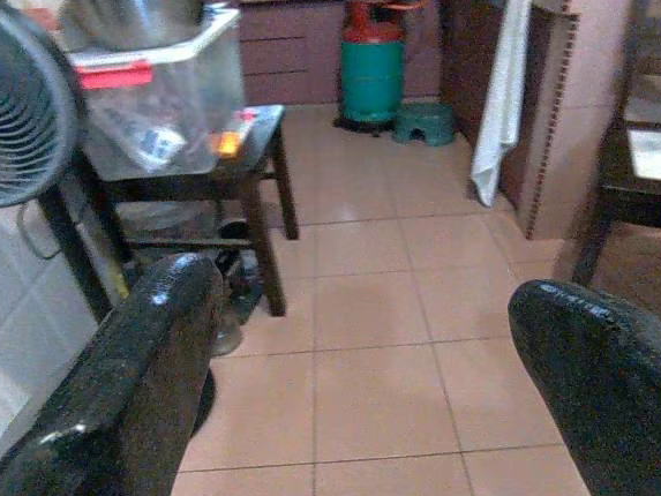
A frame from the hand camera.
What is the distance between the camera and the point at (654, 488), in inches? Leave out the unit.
2.4

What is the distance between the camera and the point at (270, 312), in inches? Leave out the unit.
46.4

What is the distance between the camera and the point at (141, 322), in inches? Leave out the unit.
2.8

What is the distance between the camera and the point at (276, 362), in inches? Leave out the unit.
41.3

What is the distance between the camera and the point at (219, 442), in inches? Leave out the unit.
35.6

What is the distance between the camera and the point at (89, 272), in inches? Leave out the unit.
32.1

